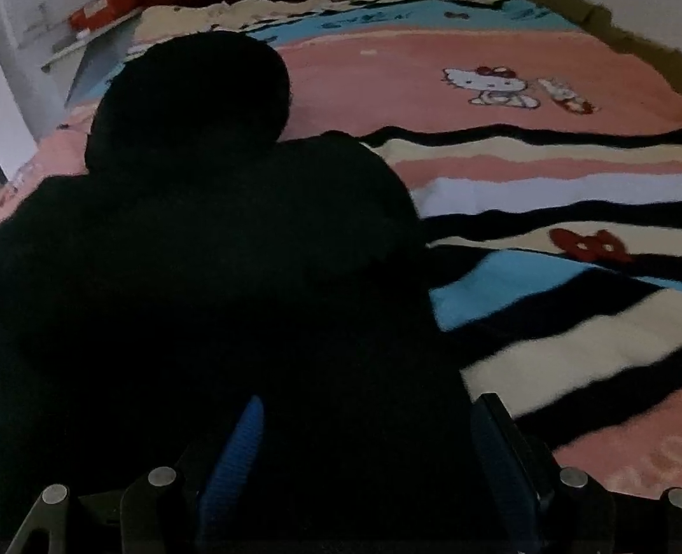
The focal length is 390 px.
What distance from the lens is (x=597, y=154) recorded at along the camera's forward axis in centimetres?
40.7

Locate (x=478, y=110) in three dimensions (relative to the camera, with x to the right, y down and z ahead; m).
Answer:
(0.196, -0.246, 0.514)

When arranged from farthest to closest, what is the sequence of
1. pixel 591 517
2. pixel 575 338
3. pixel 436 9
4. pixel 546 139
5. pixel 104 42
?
pixel 104 42 > pixel 436 9 > pixel 546 139 > pixel 575 338 > pixel 591 517

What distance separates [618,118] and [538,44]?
38.4cm

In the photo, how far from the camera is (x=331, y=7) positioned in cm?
106.2

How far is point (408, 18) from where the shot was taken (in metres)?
0.914

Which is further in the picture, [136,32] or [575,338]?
[136,32]

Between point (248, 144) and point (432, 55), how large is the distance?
0.490 metres

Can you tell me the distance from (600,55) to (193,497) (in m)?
1.009

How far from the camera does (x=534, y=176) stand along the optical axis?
38.8cm

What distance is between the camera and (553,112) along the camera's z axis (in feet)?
1.629

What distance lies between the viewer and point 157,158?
1.370 feet

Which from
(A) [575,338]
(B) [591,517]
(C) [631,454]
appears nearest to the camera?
(B) [591,517]

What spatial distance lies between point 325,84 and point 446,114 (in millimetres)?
237

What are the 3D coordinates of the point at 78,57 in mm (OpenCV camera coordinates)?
(-958, -799, 1016)

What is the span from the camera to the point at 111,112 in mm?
422

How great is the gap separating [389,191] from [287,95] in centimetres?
27.5

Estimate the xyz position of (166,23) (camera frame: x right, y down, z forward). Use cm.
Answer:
(-67.2, -95.9, 114.8)

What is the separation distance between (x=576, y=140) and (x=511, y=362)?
1.261 ft

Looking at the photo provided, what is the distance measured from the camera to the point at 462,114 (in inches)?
19.94

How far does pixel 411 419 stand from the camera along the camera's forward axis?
0.187 metres

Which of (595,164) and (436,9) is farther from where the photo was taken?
(436,9)

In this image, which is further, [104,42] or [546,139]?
[104,42]
